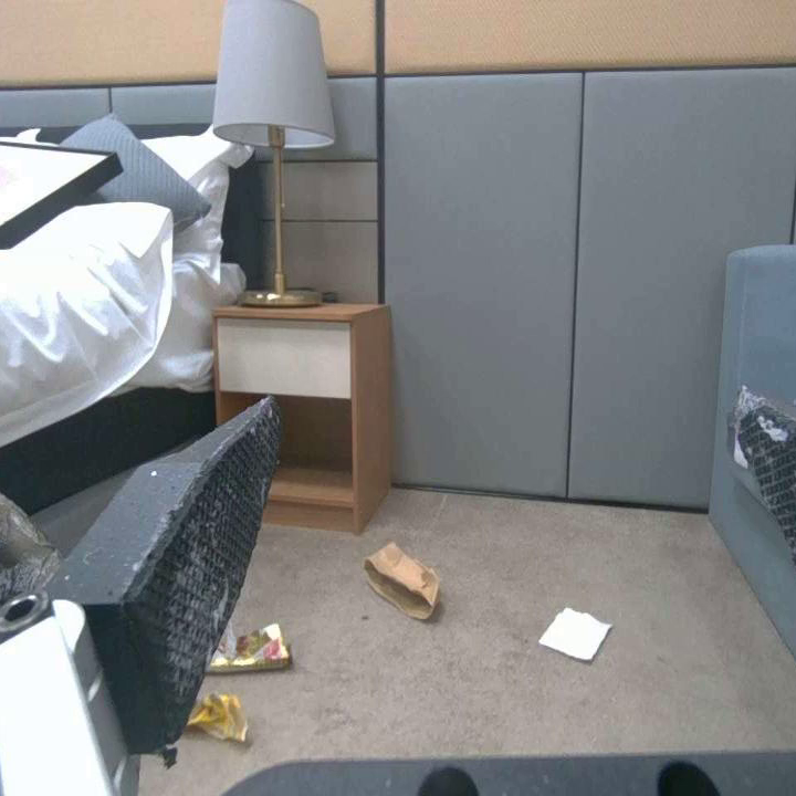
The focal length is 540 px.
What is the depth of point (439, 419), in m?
1.581
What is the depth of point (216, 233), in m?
1.394
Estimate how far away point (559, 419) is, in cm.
152.4
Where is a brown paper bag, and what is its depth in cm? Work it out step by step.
Pixel: (400, 578)
Edges: (371, 557), (436, 603)
Size in pixels = sqrt((436 - 371)^2 + (603 - 557)^2) = 80 px
True size ≈ 17.1 cm
Depth = focal length * true size / size in pixels = 540 * 17.1 / 80 = 115.4 cm
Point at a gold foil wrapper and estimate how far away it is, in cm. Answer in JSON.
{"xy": [216, 714], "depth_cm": 80.4}
